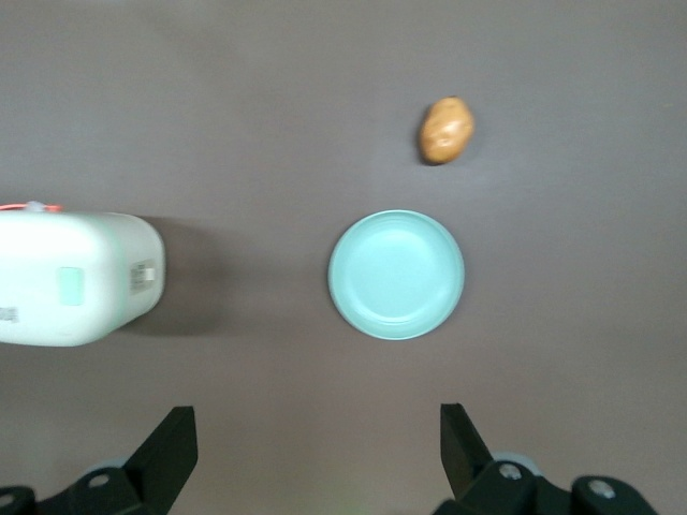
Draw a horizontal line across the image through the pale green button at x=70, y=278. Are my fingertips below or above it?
Below.
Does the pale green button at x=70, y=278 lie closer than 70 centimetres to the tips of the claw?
Yes.
